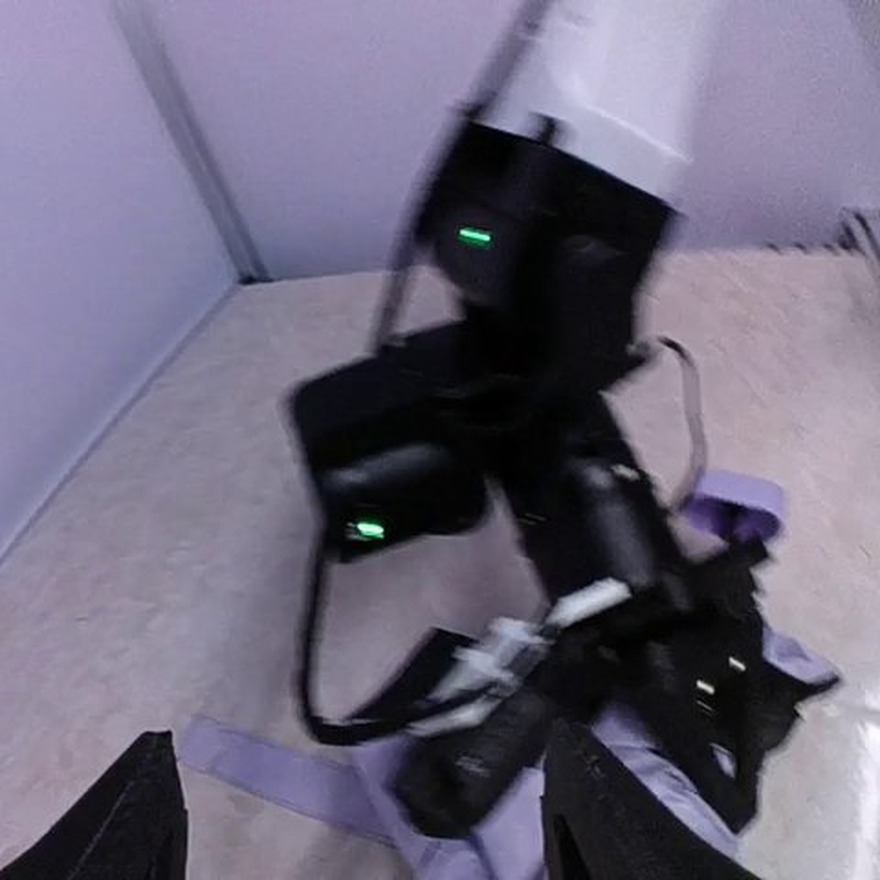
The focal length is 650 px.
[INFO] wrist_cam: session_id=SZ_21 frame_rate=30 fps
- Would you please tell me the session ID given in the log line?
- The session ID in the log line is SZ_21.
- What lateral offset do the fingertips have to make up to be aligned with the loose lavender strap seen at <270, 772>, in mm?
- Left 44 mm.
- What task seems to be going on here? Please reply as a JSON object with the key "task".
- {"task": "robot arms handling a lavender fabric item with straps on a table"}
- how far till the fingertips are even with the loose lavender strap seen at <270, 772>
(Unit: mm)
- 136 mm.
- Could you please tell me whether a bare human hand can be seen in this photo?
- No, there is no bare human hand in view.
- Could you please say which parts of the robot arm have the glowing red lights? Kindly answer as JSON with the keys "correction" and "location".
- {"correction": "the glowing lights are green, not red", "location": "on the black parts of the arm, one just below the white section and one on the dark housing lower down to the left"}
